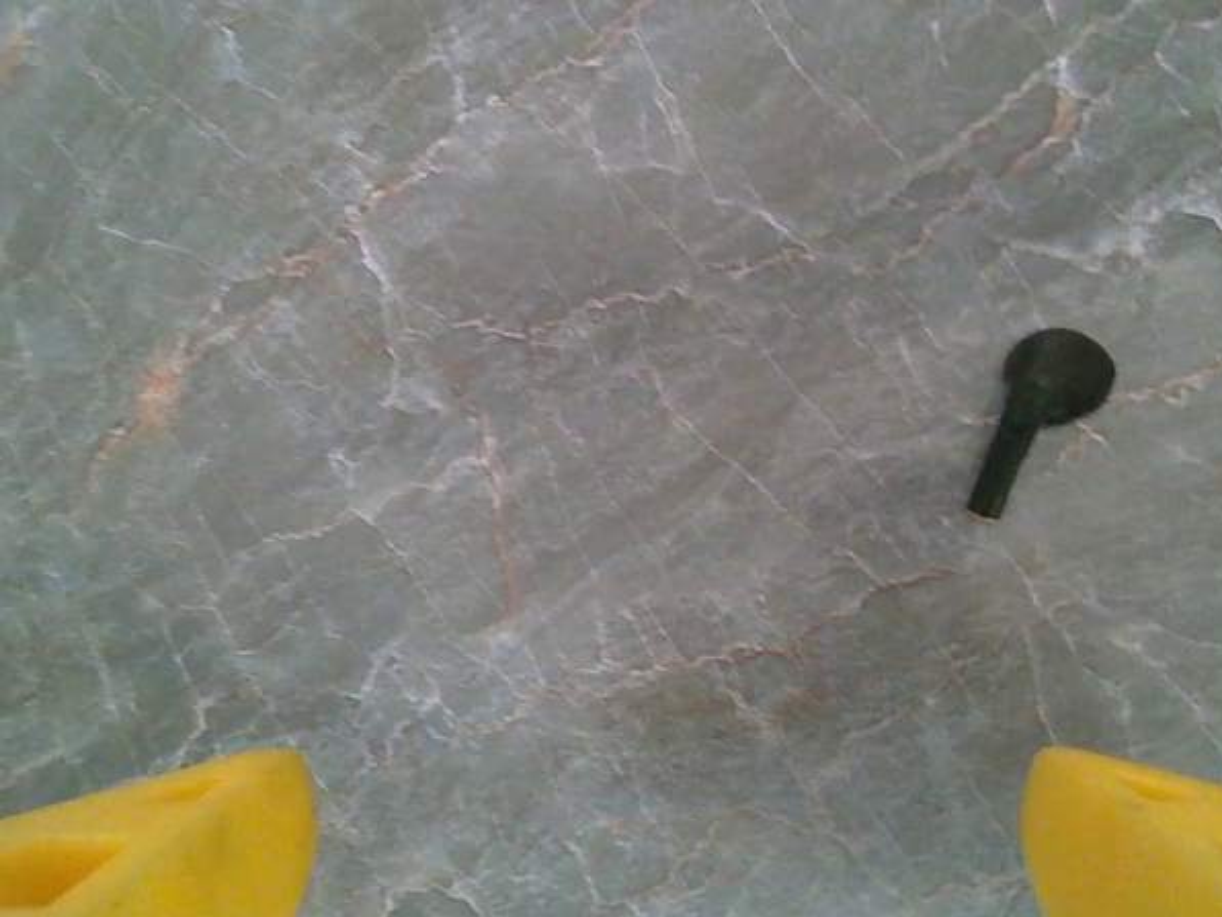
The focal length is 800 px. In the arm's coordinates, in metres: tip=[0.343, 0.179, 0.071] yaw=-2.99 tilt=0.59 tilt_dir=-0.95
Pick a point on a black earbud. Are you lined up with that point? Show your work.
Black earbud: at (1058, 374)
Where the gripper would land: (754, 700)
Error right in the image ~ 0.051 m
Error up in the image ~ 0.055 m
Image right, in the arm's axes = (cos(yaw), sin(yaw)) = (cos(-2.99), sin(-2.99)) = (-0.989, -0.151)
Image up, in the arm's axes = (-sin(yaw), cos(yaw)) = (0.151, -0.989)
Move = error right * image right + error up * image up = 0.051 * (-0.989, -0.151) + 0.055 * (0.151, -0.989) = (-0.042, -0.062) m
Target = tip + move = (0.343, 0.179) + (-0.042, -0.062) = (0.301, 0.117) m
Distance to move = sqrt((-0.042)**2 + (-0.062)**2) = 0.075 m
Lined up (within 0.02 m)? 0.075 >= 0.02, so no
